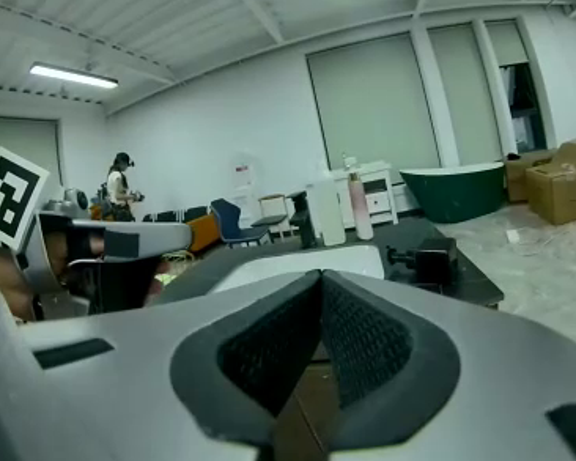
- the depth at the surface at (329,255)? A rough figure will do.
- 0.7m
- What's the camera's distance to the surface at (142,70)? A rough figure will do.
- 2.6m
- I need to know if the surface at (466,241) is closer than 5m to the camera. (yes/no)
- yes
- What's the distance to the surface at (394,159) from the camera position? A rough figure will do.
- 2.9m
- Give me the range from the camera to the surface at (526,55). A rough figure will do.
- 1.7m
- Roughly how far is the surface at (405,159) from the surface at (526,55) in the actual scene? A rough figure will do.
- 2.6m
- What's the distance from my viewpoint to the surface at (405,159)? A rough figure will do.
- 2.8m
